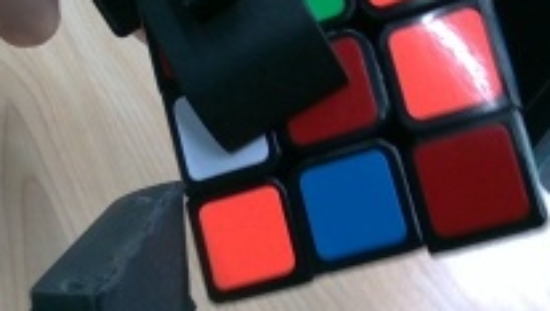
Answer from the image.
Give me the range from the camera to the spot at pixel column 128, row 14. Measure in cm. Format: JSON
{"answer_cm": 17}
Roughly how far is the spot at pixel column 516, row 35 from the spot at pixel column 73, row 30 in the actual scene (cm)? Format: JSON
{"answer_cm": 124}
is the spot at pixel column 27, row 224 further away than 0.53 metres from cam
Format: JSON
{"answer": false}
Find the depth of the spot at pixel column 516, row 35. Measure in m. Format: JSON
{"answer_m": 1.36}
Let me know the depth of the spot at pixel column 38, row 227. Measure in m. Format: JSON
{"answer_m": 0.22}
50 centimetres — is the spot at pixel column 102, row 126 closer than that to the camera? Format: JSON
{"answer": true}
